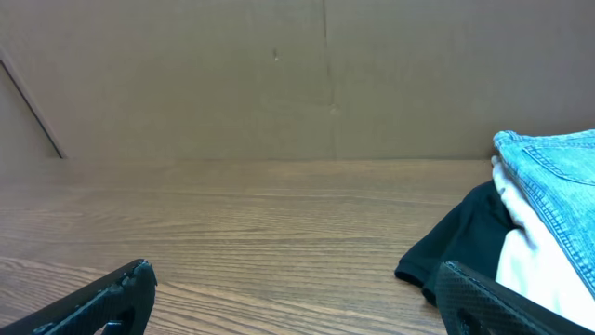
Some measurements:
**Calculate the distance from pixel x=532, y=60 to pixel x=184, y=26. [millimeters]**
~617 millimeters

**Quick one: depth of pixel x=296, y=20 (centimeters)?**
~53.5 centimeters

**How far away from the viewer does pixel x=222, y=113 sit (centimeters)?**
~67.0 centimeters

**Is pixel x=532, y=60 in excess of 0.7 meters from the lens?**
nope

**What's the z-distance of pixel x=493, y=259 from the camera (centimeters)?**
~31.0 centimeters

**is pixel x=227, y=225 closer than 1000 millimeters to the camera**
yep

